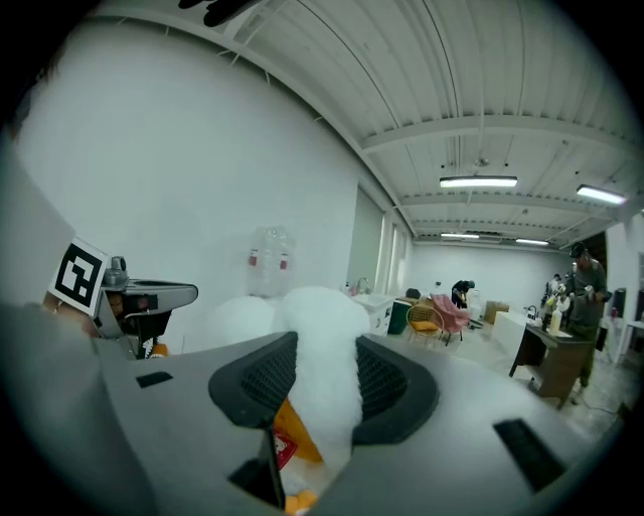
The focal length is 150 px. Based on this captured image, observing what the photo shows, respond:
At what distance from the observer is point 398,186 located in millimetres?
2673

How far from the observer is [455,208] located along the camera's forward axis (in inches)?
109.81

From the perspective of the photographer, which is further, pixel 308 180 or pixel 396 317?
pixel 396 317

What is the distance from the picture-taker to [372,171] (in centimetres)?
213.3

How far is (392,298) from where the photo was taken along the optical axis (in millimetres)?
2126

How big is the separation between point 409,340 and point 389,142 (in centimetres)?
303.4

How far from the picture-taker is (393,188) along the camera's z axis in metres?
2.751

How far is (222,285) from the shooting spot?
0.891 metres

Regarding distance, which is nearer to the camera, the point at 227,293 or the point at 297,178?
the point at 227,293

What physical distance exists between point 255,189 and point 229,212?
25.1 cm

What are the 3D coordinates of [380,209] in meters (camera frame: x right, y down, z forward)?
(1.273, -1.070, 3.146)

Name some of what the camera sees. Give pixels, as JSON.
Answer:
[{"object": "white plush", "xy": [324, 343]}]

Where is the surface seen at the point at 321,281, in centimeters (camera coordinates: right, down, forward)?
(-1.6, 25.5, 160.4)

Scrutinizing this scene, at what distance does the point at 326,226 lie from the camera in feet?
5.260

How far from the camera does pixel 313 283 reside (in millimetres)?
1520

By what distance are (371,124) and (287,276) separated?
6.394 ft

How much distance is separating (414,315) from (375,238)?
1.855 meters
